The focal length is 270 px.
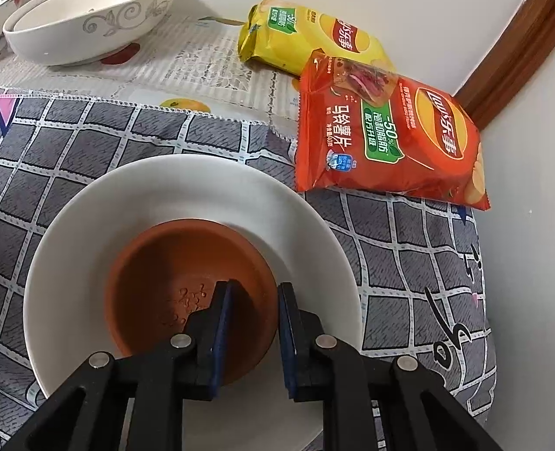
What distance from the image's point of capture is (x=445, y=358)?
0.477ft

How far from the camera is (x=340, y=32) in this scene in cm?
22.7

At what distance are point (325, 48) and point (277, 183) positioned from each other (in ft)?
0.625

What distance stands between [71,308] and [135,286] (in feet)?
0.105

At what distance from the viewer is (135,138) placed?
155mm

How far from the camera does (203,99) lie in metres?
0.188

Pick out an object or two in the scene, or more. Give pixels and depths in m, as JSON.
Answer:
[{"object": "white bowl", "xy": [84, 230], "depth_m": 0.083}]

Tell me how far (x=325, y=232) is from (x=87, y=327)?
0.104 meters

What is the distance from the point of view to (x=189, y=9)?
0.257 metres

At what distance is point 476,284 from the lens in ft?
0.679

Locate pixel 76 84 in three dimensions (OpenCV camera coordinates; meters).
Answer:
(-0.167, -0.121, 0.156)

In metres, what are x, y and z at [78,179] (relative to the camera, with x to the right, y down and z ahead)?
(-0.124, -0.029, 0.134)

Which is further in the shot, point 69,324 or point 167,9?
point 167,9

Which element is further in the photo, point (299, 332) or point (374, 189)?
point (374, 189)

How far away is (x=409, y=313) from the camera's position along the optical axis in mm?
161

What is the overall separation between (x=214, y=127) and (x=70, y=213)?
0.115m

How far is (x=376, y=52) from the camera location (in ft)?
0.780

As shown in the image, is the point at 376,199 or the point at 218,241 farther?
the point at 376,199
